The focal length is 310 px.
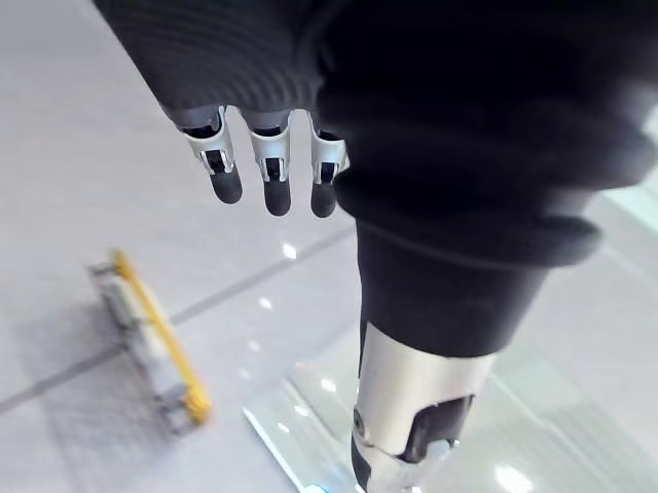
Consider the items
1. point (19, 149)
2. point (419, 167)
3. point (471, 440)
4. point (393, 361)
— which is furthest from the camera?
point (19, 149)

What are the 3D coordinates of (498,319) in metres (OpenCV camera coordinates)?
(0.040, 0.016, 0.077)

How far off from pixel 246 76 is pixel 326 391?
530 mm

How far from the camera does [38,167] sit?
629 millimetres

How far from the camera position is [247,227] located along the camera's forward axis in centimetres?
67.6

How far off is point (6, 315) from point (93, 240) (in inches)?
6.66

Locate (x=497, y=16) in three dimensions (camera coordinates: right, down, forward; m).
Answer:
(0.020, -0.030, 0.039)

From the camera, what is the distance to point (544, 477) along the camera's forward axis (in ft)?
1.705

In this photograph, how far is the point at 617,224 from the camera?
94.6 centimetres

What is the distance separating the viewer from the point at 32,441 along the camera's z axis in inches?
14.78

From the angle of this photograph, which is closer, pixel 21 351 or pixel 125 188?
pixel 21 351

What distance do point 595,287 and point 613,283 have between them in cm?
6.9

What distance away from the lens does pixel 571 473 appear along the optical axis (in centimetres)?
53.0

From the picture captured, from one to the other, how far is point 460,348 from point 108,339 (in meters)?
0.556

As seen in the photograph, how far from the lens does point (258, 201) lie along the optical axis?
73.0 cm

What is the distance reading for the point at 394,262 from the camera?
76 millimetres

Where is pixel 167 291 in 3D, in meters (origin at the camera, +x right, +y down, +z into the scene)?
(-0.300, 0.065, 0.549)

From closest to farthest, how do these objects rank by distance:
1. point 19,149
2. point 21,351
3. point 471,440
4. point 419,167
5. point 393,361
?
point 419,167 < point 393,361 < point 21,351 < point 471,440 < point 19,149

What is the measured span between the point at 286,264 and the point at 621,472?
735 mm

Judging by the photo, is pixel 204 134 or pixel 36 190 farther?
pixel 36 190

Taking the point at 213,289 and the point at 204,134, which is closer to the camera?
the point at 204,134

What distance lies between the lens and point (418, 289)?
0.077 m

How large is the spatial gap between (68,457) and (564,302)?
95.1 cm
